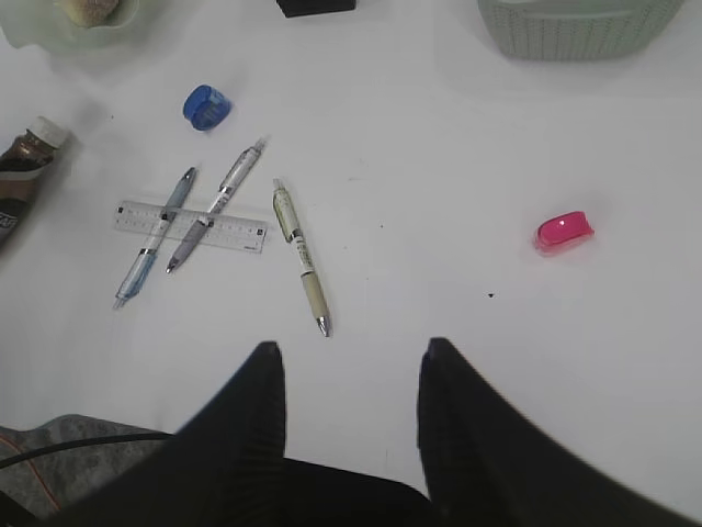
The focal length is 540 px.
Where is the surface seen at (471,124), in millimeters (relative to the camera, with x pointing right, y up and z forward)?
(98, 99, 448)

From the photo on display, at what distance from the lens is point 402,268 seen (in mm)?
436

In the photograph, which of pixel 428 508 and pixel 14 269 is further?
pixel 14 269

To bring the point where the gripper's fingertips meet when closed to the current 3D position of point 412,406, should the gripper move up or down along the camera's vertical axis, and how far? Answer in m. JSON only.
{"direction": "down", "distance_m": 0.098}

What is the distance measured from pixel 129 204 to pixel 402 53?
0.969 feet

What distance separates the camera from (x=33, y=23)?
0.559 metres

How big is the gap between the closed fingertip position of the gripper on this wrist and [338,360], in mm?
320

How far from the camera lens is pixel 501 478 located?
0.069 meters

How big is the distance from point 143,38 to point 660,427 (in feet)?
1.926

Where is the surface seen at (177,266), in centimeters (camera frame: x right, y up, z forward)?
(-16.1, -2.1, 49.3)

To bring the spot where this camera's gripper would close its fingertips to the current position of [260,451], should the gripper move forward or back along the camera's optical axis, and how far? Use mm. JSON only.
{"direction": "back", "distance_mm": 30}

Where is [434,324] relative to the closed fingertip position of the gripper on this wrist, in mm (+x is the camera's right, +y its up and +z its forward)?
(65, -37, 297)

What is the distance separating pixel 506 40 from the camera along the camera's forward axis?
1.375 feet

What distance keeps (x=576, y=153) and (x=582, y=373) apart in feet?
0.544

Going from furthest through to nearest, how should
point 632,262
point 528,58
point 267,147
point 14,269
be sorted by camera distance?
point 14,269 > point 267,147 > point 528,58 > point 632,262

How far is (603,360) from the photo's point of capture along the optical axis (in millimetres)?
379

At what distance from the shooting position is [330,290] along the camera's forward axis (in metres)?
0.449

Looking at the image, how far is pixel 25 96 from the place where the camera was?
1.996 ft

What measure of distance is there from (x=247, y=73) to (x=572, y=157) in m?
0.310

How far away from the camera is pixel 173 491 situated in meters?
0.066

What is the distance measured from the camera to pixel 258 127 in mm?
508

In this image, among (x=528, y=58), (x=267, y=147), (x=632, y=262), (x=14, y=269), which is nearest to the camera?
(x=632, y=262)

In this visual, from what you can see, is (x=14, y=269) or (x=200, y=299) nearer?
(x=200, y=299)

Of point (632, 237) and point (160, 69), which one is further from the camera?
point (160, 69)

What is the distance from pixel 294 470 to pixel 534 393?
7.58 inches

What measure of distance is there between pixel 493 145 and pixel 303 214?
0.170 metres

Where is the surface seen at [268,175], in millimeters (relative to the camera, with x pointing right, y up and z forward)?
(-78, 63, 493)
